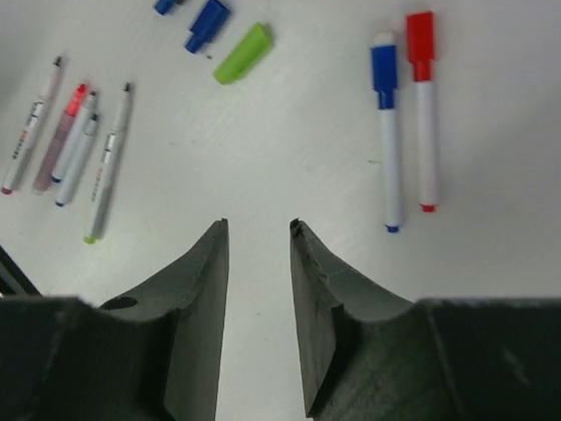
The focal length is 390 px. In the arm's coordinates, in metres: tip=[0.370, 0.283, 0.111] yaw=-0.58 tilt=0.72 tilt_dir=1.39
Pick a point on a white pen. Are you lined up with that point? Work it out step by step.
White pen: pixel (29, 135)
Where the gripper would land if lowered vertically: (313, 173)
Offset right in the image: about -0.225 m
Offset up in the image: about 0.015 m
Image right, in the arm's axes = (cos(yaw), sin(yaw)) = (cos(-0.58), sin(-0.58)) = (0.836, -0.548)
Image up, in the arm's axes = (-sin(yaw), cos(yaw)) = (0.548, 0.836)
Move = offset right * image right + offset up * image up = -0.225 * (0.836, -0.548) + 0.015 * (0.548, 0.836) = (-0.180, 0.136) m
New position = tip + move = (0.370, 0.283) + (-0.180, 0.136) = (0.190, 0.419) m
Distance to move = sqrt((-0.180)^2 + 0.136^2) = 0.226 m
Lined up (within 0.02 m)? 0.226 >= 0.02, so no
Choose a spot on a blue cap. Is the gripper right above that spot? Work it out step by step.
Blue cap: pixel (211, 17)
Where the gripper would land if lowered vertically: (313, 173)
Offset right in the image: about -0.061 m
Offset up in the image: about 0.091 m
Image right, in the arm's axes = (cos(yaw), sin(yaw)) = (cos(-0.58), sin(-0.58)) = (0.836, -0.548)
Image up, in the arm's axes = (-sin(yaw), cos(yaw)) = (0.548, 0.836)
Move = offset right * image right + offset up * image up = -0.061 * (0.836, -0.548) + 0.091 * (0.548, 0.836) = (-0.001, 0.110) m
New position = tip + move = (0.370, 0.283) + (-0.001, 0.110) = (0.369, 0.393) m
Distance to move = sqrt((-0.001)^2 + 0.110^2) = 0.110 m
Lined up (within 0.02 m)? 0.110 >= 0.02, so no
